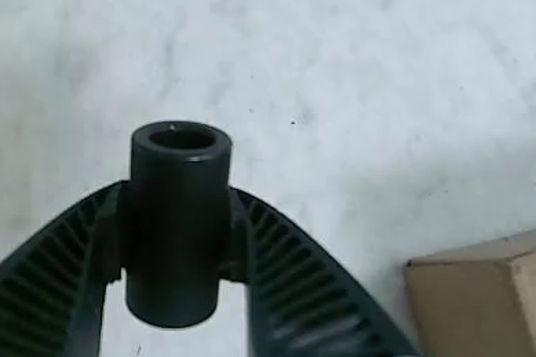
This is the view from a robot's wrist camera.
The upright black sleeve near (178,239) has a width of 2.3 centimetres.
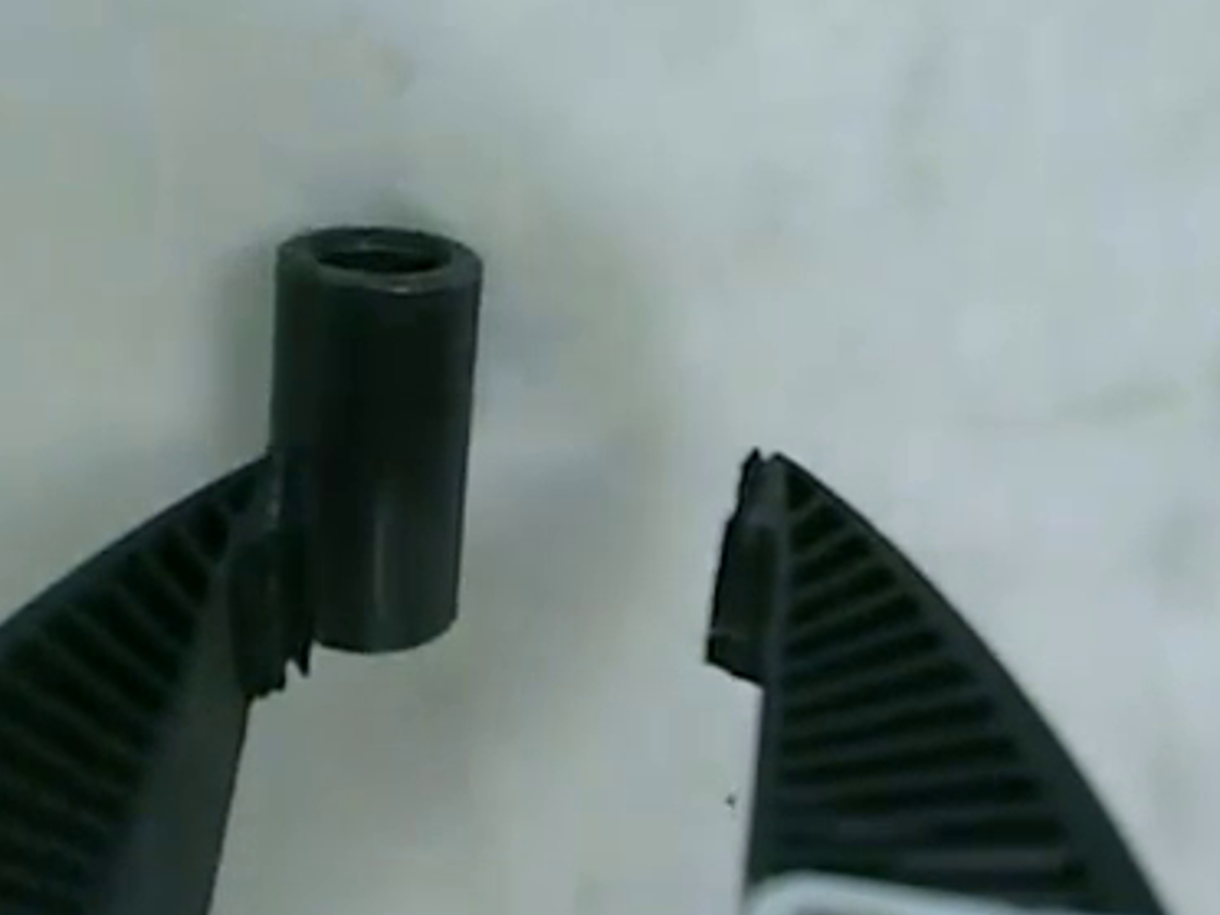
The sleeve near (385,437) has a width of 1.8 centimetres.
